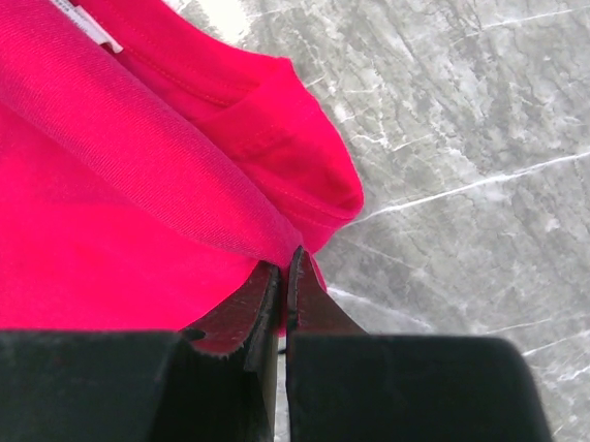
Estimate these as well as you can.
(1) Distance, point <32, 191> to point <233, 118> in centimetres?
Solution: 10.2
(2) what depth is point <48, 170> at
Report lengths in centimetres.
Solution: 19.0
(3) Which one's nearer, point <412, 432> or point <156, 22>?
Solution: point <412, 432>
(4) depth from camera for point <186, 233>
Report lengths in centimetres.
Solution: 16.3
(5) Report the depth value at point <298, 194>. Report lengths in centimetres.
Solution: 20.1
